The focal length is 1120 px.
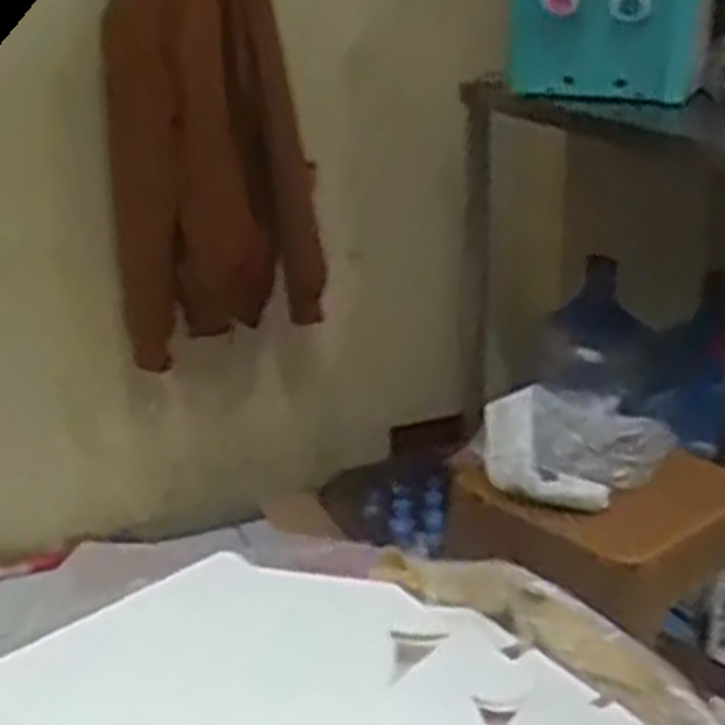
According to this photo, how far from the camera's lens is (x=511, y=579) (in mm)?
642

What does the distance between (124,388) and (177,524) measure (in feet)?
0.961

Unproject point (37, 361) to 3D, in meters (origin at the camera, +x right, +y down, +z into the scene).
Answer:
(-0.536, -0.001, 1.853)

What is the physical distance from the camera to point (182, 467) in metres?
2.001

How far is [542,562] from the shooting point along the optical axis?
1.331 meters

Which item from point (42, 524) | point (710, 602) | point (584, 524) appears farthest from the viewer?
point (42, 524)

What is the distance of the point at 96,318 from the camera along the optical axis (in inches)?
71.45

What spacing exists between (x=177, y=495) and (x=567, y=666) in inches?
57.27

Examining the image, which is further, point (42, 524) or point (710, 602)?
point (42, 524)

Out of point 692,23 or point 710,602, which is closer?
point 710,602

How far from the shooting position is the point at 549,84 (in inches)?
71.10

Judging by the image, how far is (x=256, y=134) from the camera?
1747 millimetres

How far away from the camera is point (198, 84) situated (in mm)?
1689

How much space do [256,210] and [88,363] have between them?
373mm

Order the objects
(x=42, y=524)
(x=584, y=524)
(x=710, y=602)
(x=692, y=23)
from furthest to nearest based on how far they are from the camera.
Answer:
1. (x=42, y=524)
2. (x=692, y=23)
3. (x=710, y=602)
4. (x=584, y=524)

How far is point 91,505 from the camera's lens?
1.941 meters

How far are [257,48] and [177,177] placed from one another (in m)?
0.241

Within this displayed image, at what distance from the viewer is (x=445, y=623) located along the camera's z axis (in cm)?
61.7

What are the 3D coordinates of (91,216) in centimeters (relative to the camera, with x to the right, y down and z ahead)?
(-43.6, -23.4, 180.8)

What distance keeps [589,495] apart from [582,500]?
0.033 feet

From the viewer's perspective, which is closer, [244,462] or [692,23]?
[692,23]

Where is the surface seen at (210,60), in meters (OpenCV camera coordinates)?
(-0.225, -0.447, 1.661)

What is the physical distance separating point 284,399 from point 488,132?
0.602 meters
